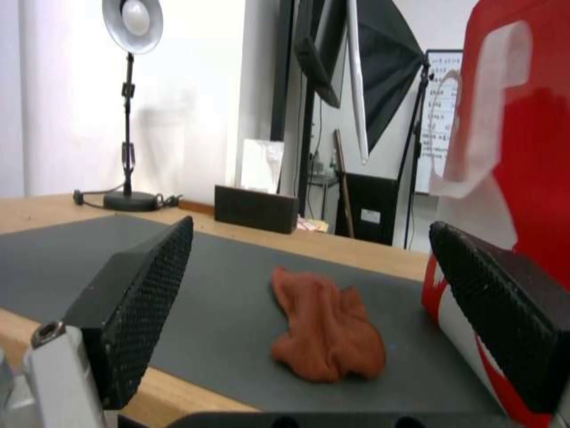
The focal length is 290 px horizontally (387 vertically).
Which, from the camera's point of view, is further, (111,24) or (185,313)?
(111,24)

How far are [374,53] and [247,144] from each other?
31.41 inches

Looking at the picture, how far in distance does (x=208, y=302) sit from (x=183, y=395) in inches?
6.07

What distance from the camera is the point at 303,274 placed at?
1.391 feet

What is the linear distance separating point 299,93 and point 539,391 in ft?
4.521

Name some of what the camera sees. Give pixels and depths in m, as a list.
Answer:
- bag [522,178]: 0.247 m
- towel [323,332]: 0.307 m
- desk lamp [127,118]: 0.900 m

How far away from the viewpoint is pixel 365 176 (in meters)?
2.657

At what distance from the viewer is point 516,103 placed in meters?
0.256

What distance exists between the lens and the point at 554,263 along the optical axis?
0.219 meters

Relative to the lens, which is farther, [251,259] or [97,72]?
[97,72]

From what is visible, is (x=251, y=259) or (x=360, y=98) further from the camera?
(x=360, y=98)

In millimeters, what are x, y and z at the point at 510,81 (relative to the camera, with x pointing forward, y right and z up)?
(259, 203, 90)

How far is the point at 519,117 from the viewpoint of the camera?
252mm

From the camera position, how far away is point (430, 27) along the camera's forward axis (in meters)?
2.392

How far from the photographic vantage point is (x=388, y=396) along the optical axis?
272 millimetres

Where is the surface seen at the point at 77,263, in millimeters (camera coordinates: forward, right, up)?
(457, -329, -57)

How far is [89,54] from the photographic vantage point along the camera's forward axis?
3.393 feet

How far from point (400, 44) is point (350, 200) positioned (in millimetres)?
1445
